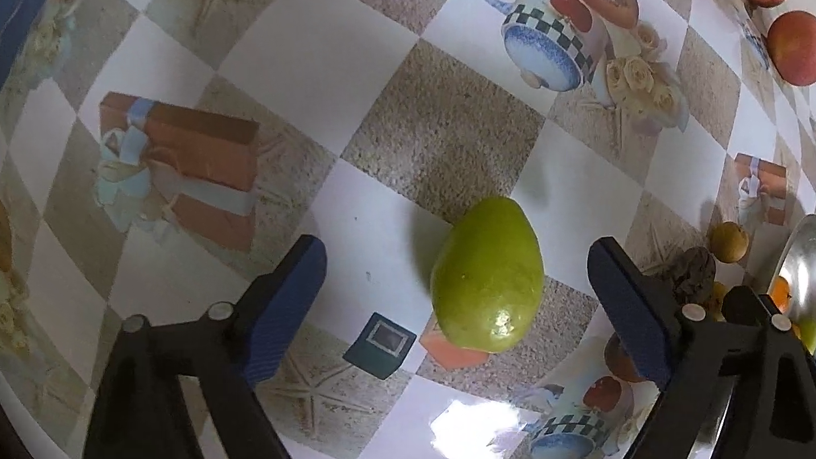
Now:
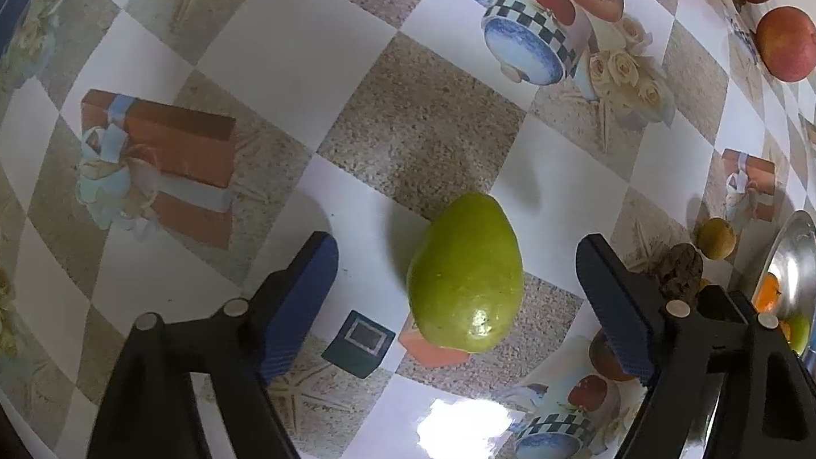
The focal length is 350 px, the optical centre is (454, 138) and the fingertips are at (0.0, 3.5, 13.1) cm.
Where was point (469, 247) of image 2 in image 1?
[492, 249]
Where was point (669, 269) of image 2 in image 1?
[683, 271]
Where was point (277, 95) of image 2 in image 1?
[300, 100]
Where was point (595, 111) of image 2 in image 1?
[612, 117]
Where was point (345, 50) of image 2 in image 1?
[367, 56]
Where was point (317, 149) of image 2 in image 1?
[341, 154]
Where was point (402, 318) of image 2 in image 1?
[423, 319]
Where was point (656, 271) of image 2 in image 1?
[670, 274]
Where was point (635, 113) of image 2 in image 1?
[650, 118]
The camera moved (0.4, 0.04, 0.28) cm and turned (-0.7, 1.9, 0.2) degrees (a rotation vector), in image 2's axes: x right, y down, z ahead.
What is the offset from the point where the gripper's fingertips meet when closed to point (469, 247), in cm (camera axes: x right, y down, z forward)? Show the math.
Match in image 1: (492, 249)
Lens distortion: small
Without the rotation = (492, 249) rotated by (0.7, -1.9, -0.2) degrees = (481, 244)
Disparity in x = 481 − 469 = 12 px
Pixels from centre = 481 − 454 = 27 px
Depth = (focal length × move right − pixels from centre × move ahead) / disparity = (350 × 0.4 − 27 × 0.28) / 12 = (140 − 7.56) / 12 = 132.44 / 12 = 11.0 cm
Right of the camera = (x − centre x) × depth / focal length = (469 − 454) × 11.0 / 350 = 0.5 cm
Down from the camera = (y − centre y) × depth / focal length = (247 − 138) × 11.0 / 350 = 3.4 cm
Offset = (right, down, depth) − fingertips = (0.5, 3.4, 11.0) − (0.0, 3.5, 13.1) = (0.5, -0.1, -2.1) cm
Between the fingers? yes
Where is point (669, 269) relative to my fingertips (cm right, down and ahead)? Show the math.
Match in image 1: (683, 271)
Lens distortion: too large to triangulate
Depth by eye ≈ 13.9 cm
Right of the camera ≈ 10.5 cm
Down from the camera ≈ 6.3 cm
Offset = (right, down, depth) − fingertips = (10.5, 6.3, 13.9) − (0.0, 3.5, 13.1) = (10.5, 2.8, 0.8) cm
Between the fingers? no
